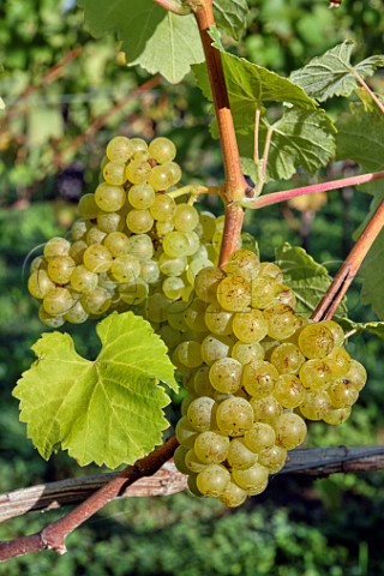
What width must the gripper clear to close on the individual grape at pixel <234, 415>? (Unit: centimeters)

1.4 cm

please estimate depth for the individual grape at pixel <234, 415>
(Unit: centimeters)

50.5 cm

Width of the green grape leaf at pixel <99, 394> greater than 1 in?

Yes

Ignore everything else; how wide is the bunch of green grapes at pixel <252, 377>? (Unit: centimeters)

6.8 cm

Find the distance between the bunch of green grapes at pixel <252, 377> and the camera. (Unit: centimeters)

50.5 cm

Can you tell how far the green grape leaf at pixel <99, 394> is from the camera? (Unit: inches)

21.4 in

